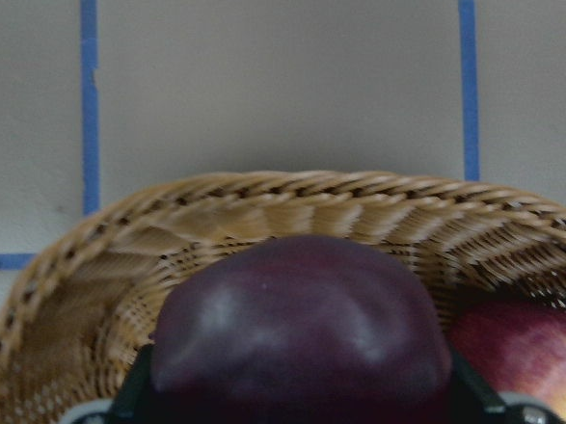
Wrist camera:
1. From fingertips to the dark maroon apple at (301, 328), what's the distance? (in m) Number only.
0.01
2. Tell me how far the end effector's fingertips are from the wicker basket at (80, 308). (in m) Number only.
0.13
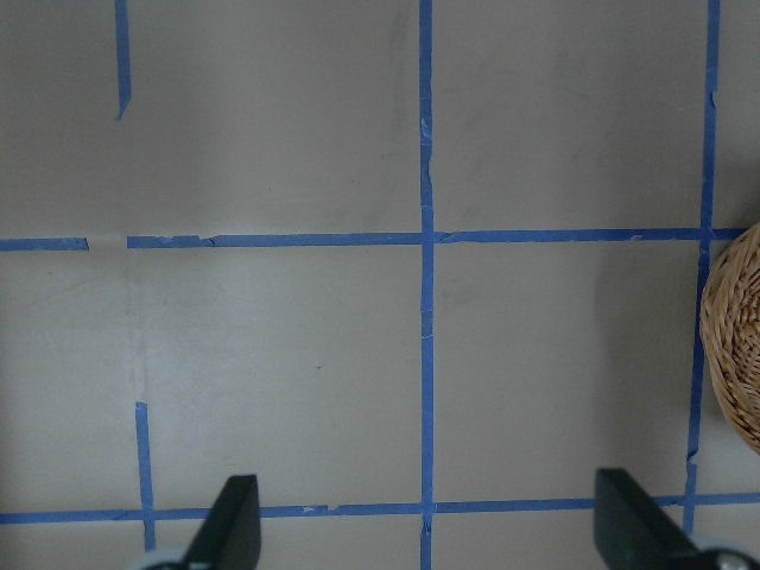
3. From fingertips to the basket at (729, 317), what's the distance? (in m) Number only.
0.34
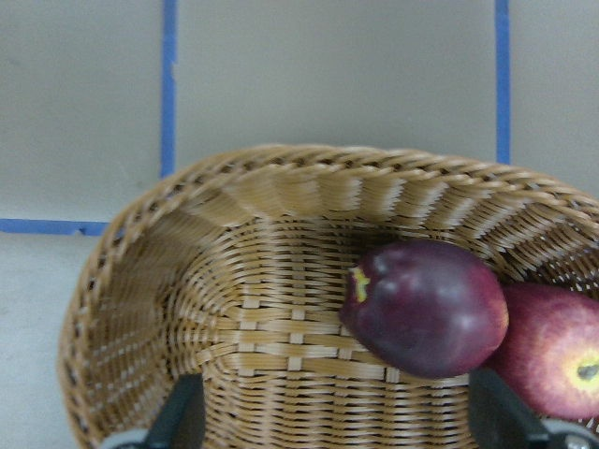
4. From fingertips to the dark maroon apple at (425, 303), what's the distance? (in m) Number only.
0.08
